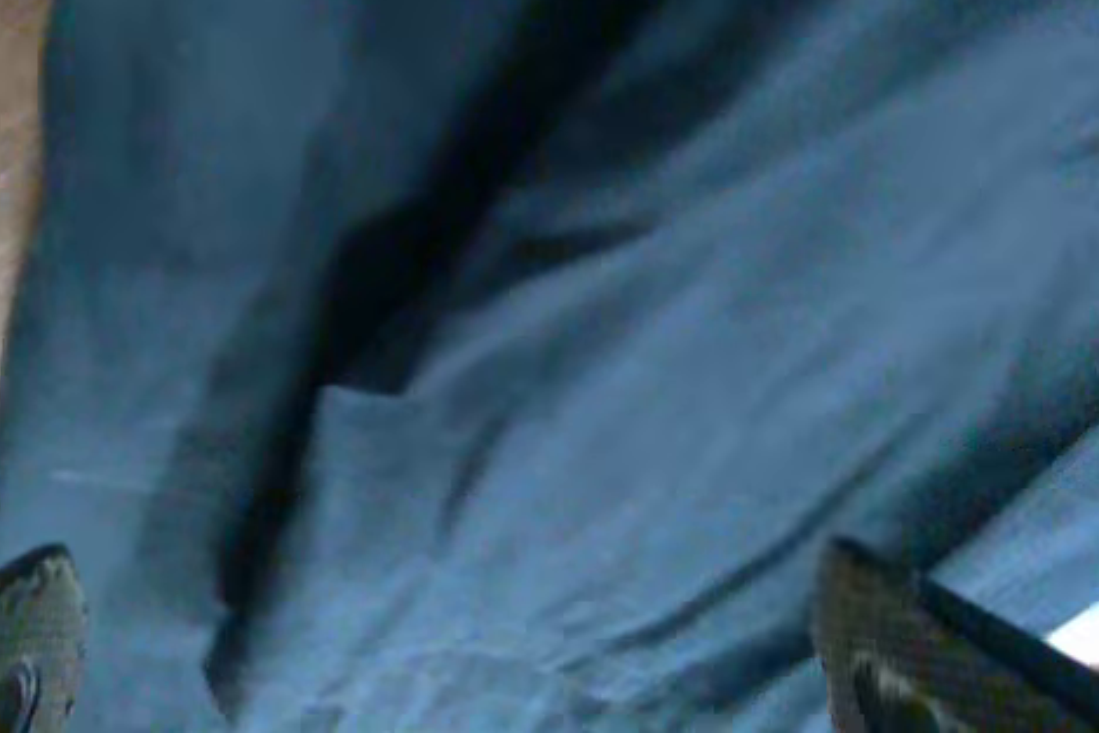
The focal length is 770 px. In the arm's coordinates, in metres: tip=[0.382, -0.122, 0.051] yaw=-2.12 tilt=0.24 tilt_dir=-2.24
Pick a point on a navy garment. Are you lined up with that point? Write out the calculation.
Navy garment: pixel (616, 254)
Going straight down, the gripper lands at: (373, 336)
Error right in the picture ~ 0.049 m
Error up in the picture ~ 0.014 m
Picture right, in the arm's axes = (cos(yaw), sin(yaw)) = (cos(-2.12), sin(-2.12)) = (-0.522, -0.853)
Picture up, in the arm's axes = (-sin(yaw), cos(yaw)) = (0.853, -0.522)
Move = error right * picture right + error up * picture up = 0.049 * (-0.522, -0.853) + 0.014 * (0.853, -0.522) = (-0.014, -0.049) m
Goal = tip + move = (0.382, -0.122) + (-0.014, -0.049) = (0.368, -0.171) m
Length of the move = sqrt((-0.014)**2 + (-0.049)**2) = 0.051 m
Lined up (within 0.02 m)? 0.051 >= 0.02, so no
